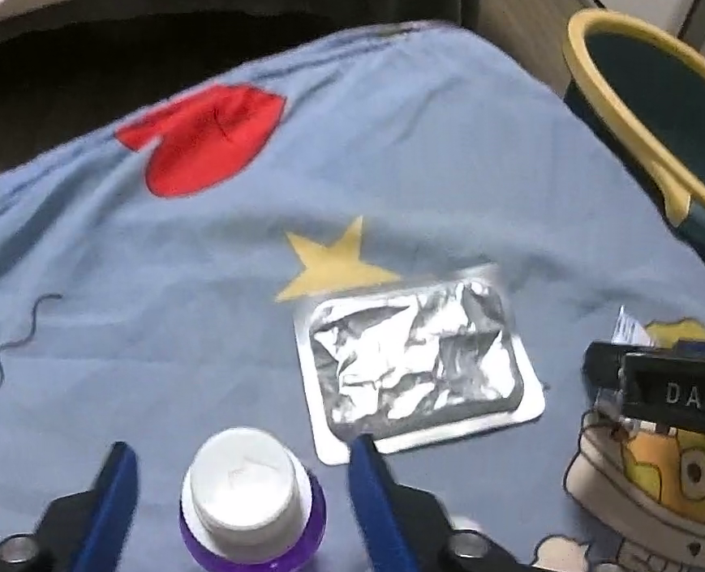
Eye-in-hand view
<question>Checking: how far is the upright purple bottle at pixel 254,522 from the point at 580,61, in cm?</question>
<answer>~34.2 cm</answer>
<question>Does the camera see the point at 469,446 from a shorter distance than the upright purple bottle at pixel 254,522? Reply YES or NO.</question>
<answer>NO</answer>
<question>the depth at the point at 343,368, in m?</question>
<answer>~0.195 m</answer>
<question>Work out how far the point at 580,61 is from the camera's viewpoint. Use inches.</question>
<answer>~11.7 in</answer>
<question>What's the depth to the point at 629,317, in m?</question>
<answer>~0.229 m</answer>
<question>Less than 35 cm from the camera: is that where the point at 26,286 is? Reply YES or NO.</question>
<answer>YES</answer>
